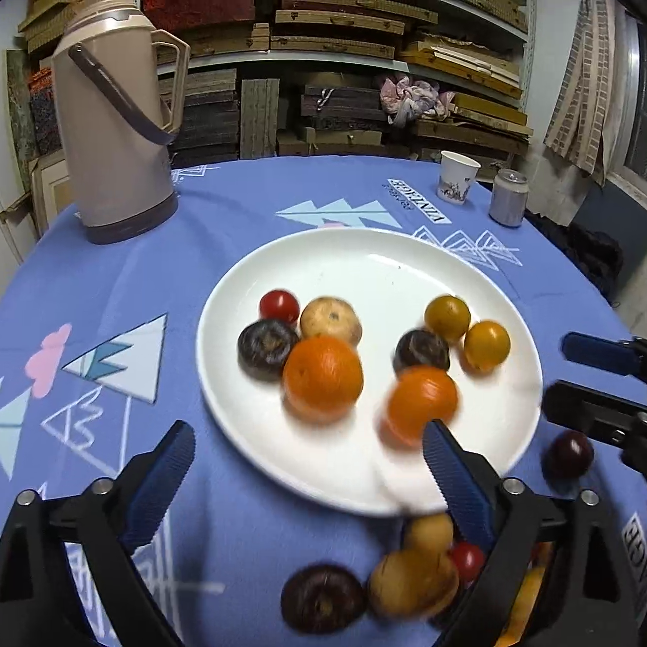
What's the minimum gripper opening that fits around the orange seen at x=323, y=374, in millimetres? It measures about 46 millimetres.
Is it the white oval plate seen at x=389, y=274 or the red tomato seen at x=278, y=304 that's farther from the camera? The white oval plate, it's more distant.
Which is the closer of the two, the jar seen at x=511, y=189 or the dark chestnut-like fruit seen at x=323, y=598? I'd say the dark chestnut-like fruit.
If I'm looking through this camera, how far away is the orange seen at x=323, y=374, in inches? It's about 6.5 inches away.
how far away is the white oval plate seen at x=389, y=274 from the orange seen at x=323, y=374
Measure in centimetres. Just about 16.4 centimetres.
